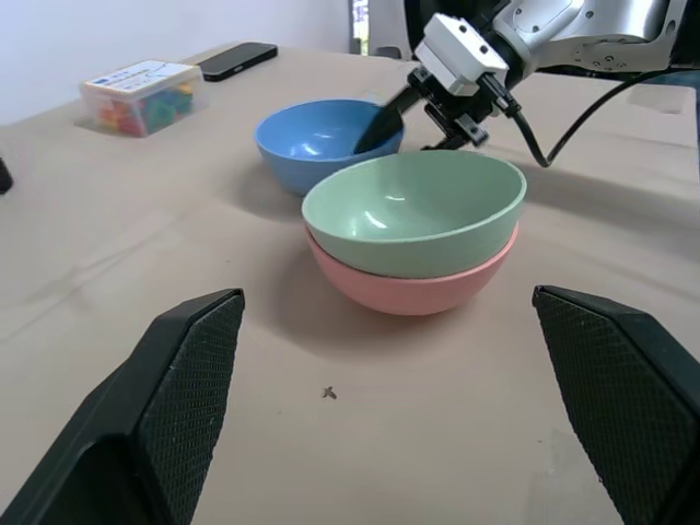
Question: How far is the salmon-pink plastic bowl at x=413, y=288 from where the picture was taken? Tell me briefly.
Answer: Approximately 23.4 cm.

Question: How far back from the lens is the spot at pixel x=433, y=172? Tell me briefly.
Answer: About 33.0 cm from the camera.

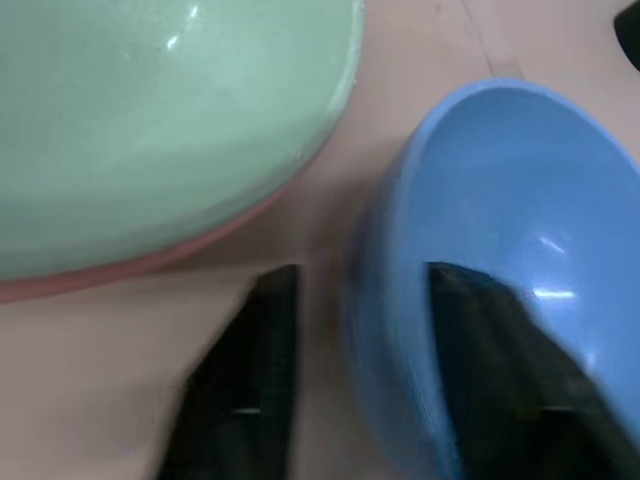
Question: How far is the spot at pixel x=514, y=101 from where the picture was taken? Tell me briefly.
Answer: Approximately 12.8 cm.

Question: How far back from the lens is the green bowl at x=143, y=98? Tell me briefly.
Answer: About 11.5 cm from the camera.

